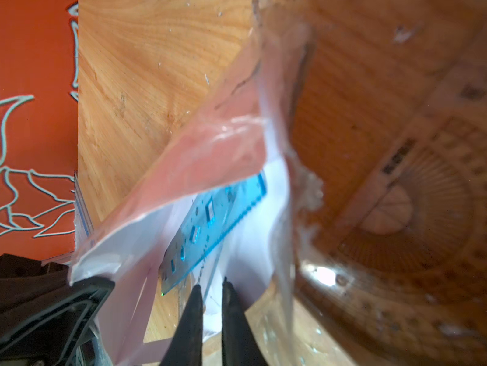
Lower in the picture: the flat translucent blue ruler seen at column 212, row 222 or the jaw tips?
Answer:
the jaw tips
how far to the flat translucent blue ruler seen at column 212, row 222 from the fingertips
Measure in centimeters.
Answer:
3.1 centimeters
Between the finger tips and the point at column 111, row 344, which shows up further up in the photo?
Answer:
the finger tips
